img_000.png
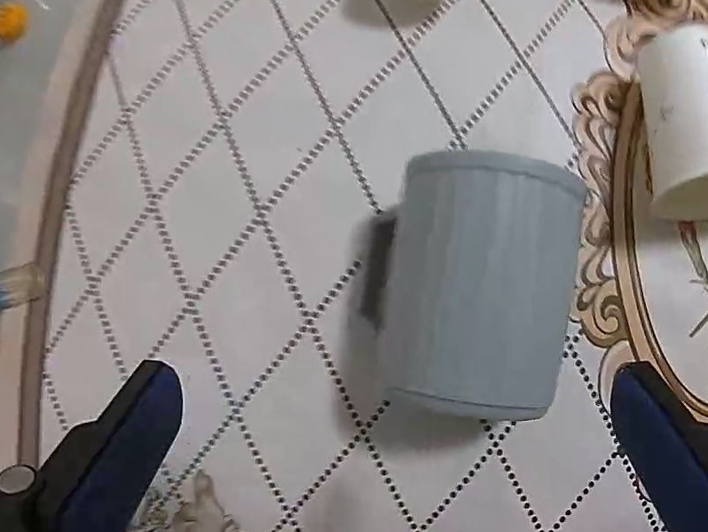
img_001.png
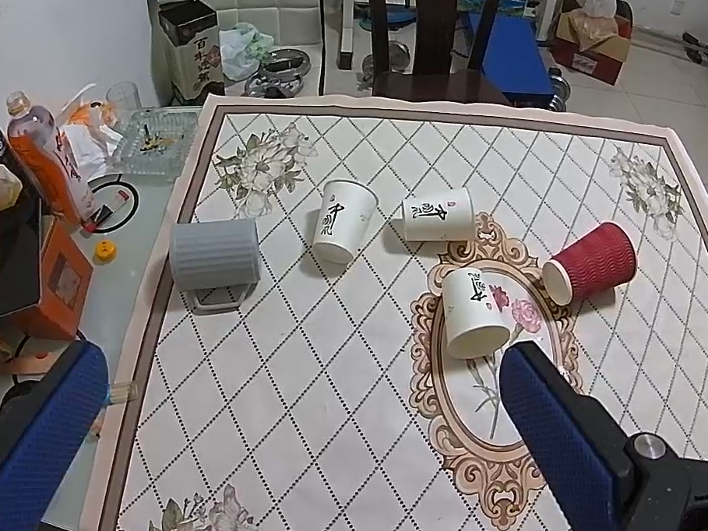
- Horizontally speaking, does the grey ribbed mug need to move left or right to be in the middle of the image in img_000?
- Left.
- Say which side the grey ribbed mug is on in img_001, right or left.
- Left.
